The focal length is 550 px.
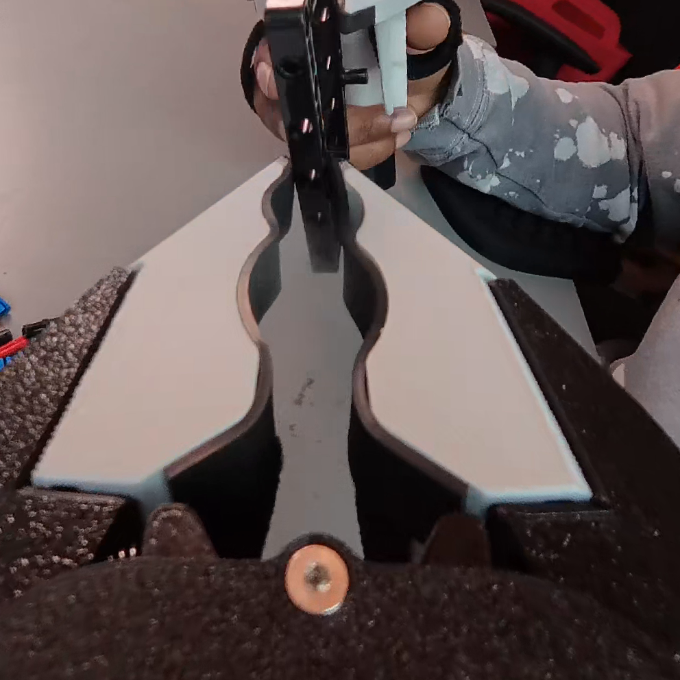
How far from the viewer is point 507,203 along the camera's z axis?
40.0cm

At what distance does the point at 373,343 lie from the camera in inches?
3.35

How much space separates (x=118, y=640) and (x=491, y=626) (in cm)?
3.3

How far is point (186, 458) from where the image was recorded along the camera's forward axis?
7.0 centimetres

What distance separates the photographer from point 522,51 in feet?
2.978

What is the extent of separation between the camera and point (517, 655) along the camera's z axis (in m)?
0.055

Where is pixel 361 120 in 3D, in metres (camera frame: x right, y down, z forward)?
(0.010, -0.103, 0.242)

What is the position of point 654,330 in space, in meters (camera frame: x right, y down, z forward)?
(0.183, -0.010, 0.336)

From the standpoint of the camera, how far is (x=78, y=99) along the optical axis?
284 mm

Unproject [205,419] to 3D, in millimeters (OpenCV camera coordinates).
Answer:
(-17, 9, 74)

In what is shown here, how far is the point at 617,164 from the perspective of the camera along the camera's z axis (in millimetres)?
387

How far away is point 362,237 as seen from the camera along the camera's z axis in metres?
0.105

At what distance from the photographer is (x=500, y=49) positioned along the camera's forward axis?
926 millimetres
